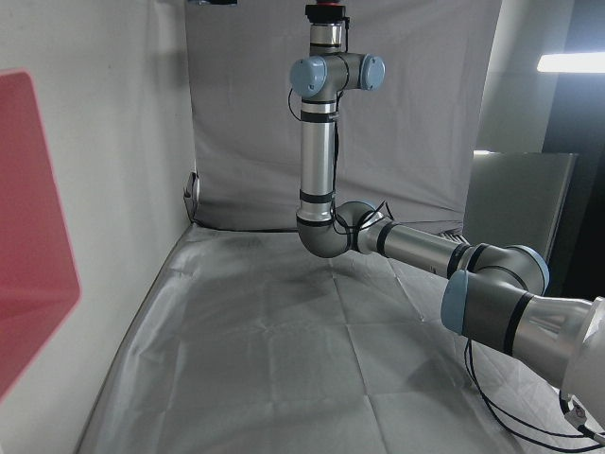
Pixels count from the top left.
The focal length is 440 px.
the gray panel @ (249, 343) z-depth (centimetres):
91.7
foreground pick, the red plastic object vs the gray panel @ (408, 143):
red plastic object
